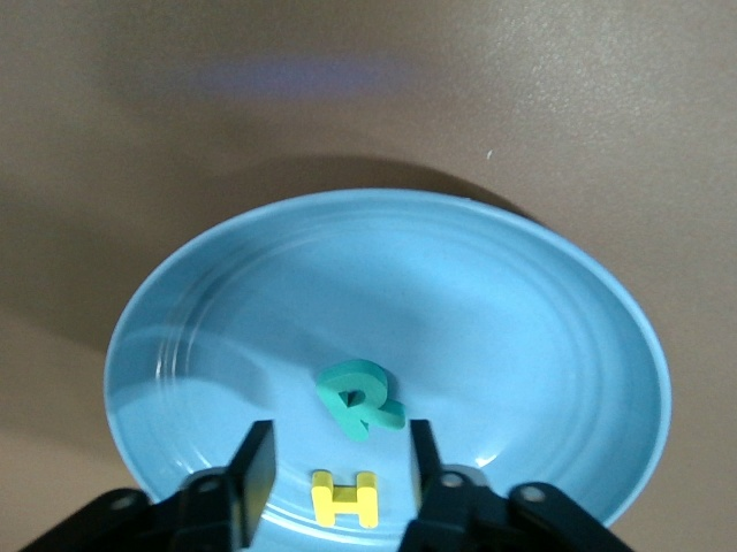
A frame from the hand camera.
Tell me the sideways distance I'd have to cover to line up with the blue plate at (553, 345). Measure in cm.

8 to the right

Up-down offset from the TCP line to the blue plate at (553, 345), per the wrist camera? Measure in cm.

4 up

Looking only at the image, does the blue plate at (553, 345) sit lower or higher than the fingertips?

higher

